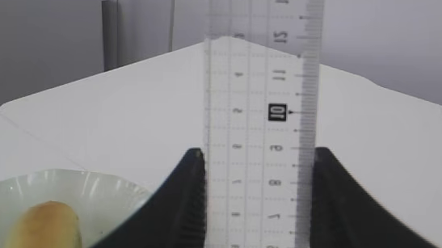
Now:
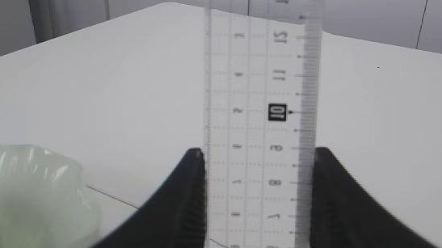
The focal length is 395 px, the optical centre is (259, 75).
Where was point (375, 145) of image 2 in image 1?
[413, 209]
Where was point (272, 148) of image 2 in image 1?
moved
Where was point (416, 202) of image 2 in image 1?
out of view
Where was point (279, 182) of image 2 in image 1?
moved
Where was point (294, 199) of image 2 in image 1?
moved
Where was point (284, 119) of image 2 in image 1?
moved
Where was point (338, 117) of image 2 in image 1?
[380, 176]
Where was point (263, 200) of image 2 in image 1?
moved
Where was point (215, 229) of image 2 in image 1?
moved
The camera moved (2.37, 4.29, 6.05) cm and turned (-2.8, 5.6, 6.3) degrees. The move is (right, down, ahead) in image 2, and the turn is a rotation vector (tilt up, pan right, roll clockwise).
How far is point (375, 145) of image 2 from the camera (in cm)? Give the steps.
In image 1: (413, 209)
Lens distortion: small
With the camera's turn undone = (413, 209) rotated by (2.8, -5.6, -6.3) degrees = (380, 169)
Disparity in y = 169 - 145 = 24 px
Pixels from centre = 169 - 75 = 94 px
Depth = (focal length × move down - pixels from centre × move ahead) / disparity = (395 × 4.29 - 94 × 6.05) / 24 = (1694.55 - 568.7) / 24 = 1125.85 / 24 = 46.9 cm
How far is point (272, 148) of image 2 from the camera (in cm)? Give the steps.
In image 1: it moved, so can't triangulate
Depth by eye ≈ 9.9 cm
